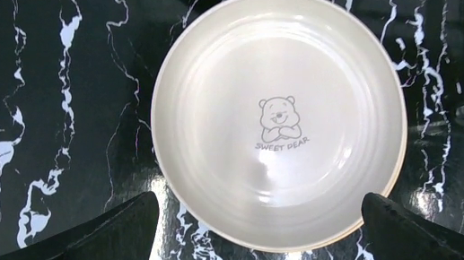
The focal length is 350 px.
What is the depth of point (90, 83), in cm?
28.5
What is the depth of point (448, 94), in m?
0.322
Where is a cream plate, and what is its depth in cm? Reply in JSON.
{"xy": [279, 112], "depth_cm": 28.8}
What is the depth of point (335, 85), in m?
0.290
